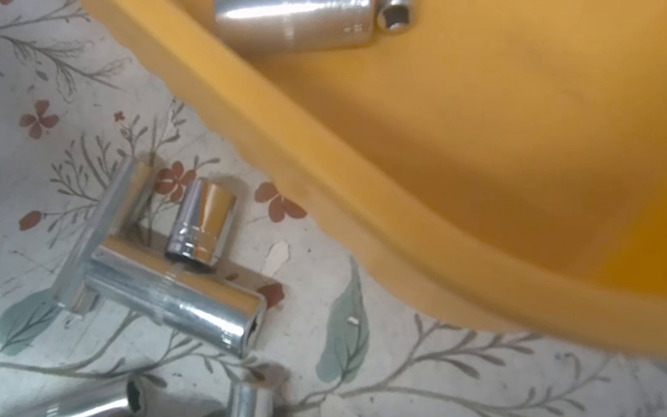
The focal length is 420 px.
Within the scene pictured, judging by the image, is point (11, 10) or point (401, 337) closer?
point (401, 337)

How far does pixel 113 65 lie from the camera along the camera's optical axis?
0.147 meters

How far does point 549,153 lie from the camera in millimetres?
133

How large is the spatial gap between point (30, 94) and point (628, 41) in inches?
7.63

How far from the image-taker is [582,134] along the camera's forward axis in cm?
13.5

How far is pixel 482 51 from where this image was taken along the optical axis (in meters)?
0.145

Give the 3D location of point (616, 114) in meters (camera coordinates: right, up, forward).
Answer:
(0.076, 0.023, 0.137)

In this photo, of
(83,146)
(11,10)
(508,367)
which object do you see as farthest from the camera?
(11,10)

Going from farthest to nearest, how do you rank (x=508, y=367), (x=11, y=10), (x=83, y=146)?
1. (x=11, y=10)
2. (x=83, y=146)
3. (x=508, y=367)

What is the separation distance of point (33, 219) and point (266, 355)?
0.292ft

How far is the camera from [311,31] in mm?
134

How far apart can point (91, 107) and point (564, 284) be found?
148mm

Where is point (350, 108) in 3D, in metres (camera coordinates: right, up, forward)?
(0.004, 0.028, 0.138)

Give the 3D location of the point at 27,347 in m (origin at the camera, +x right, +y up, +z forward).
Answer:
(-0.093, -0.039, 0.109)

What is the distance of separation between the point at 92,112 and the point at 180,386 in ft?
0.311

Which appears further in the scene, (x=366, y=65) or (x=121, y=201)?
(x=366, y=65)

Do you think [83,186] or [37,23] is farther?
[37,23]

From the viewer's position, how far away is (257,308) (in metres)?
0.103

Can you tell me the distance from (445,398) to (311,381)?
3.4 cm

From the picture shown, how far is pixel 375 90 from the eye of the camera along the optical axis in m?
0.140

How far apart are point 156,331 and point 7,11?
0.460 feet

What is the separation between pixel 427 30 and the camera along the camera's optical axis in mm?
148

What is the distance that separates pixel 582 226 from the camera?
125mm
